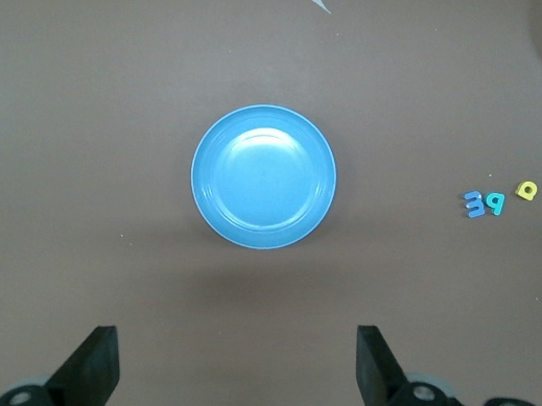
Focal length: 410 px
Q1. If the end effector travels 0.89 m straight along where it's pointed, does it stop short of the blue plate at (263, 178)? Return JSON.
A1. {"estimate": false}

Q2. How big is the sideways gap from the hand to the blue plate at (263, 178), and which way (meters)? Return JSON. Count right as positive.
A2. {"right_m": 0.009}

